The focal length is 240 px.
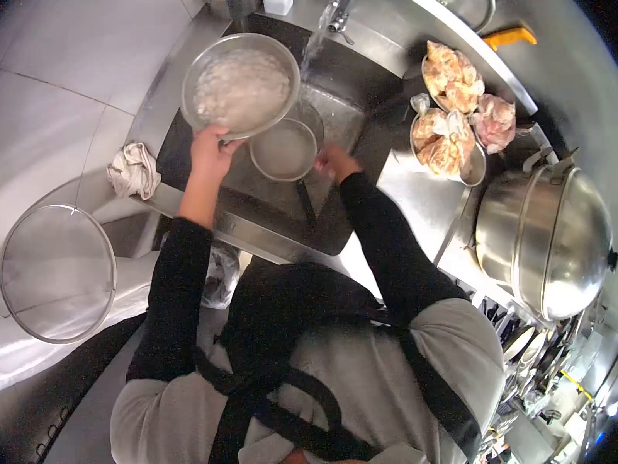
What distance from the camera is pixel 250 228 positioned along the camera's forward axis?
554 millimetres

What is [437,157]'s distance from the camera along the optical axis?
16.76 inches

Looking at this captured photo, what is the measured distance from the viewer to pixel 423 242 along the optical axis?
0.607 m

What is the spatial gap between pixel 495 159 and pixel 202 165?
79.9 centimetres

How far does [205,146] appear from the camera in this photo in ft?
1.219

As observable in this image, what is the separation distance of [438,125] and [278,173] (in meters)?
0.534

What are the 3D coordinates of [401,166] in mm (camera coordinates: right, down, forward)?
(239, -166, 564)

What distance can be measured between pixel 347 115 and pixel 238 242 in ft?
2.036

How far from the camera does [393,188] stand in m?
0.569

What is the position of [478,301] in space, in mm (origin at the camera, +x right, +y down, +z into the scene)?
(717, 283, 781)

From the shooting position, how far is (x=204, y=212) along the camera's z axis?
1.233 ft

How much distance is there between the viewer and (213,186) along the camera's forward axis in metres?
0.388

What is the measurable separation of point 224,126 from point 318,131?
1.387 feet

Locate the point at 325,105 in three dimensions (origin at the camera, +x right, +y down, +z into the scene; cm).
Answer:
(7.0, -48.1, 81.7)

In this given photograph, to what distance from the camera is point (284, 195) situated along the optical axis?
31.69 inches

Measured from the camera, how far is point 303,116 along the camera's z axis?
0.739 metres

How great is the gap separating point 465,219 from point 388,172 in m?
0.288
